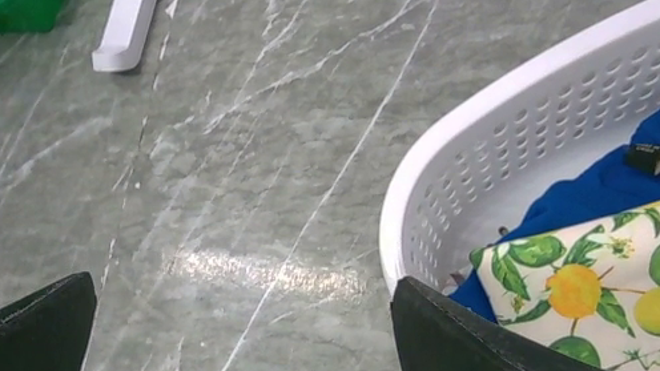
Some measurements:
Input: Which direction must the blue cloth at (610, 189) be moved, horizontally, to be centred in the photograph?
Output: left
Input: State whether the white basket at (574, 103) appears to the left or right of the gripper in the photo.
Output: right
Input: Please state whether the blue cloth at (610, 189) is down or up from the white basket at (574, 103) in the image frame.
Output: down
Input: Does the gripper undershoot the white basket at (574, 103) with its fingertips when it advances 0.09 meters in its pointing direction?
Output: yes
